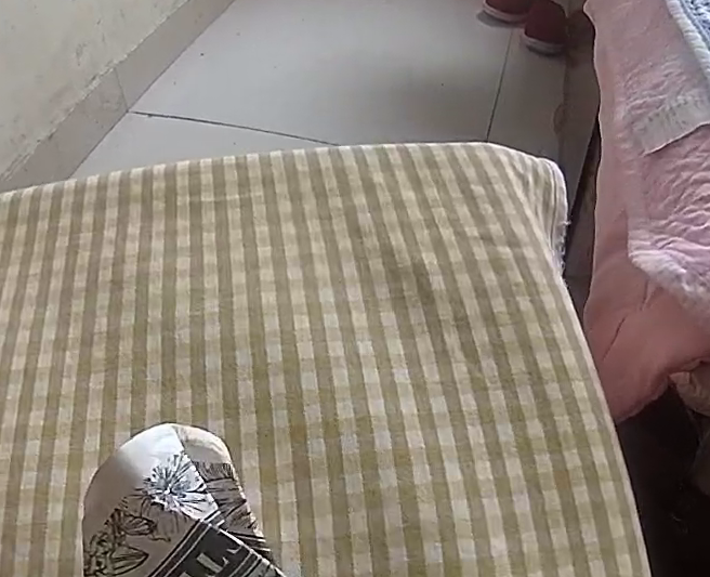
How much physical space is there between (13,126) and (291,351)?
808 mm

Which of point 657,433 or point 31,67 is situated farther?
point 31,67

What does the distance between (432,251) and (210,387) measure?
100mm

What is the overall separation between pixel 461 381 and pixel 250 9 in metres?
1.341

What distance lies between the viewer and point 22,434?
0.641ft

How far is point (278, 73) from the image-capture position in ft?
3.897

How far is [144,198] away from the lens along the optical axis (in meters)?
0.272

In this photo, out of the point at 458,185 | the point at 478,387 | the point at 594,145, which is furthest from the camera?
the point at 594,145

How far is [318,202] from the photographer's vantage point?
10.69 inches

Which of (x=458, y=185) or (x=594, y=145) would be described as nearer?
(x=458, y=185)

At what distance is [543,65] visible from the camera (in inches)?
48.80

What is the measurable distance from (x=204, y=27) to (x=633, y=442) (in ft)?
4.046

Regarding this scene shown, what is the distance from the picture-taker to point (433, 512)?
0.186m

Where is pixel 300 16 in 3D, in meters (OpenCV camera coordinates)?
(-0.081, -0.586, 1.348)

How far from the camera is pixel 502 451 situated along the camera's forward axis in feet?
0.661

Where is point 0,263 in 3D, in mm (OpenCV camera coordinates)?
(-144, -16, 249)

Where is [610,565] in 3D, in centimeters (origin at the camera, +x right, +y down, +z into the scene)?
(8.1, 7.5, 17.8)

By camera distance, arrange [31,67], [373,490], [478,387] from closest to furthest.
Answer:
[373,490]
[478,387]
[31,67]

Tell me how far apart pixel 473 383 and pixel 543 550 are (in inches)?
2.34

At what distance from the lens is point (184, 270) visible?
0.801 ft

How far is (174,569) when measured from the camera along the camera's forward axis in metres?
0.144

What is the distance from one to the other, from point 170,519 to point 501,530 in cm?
9.7

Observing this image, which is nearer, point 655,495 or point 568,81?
point 655,495
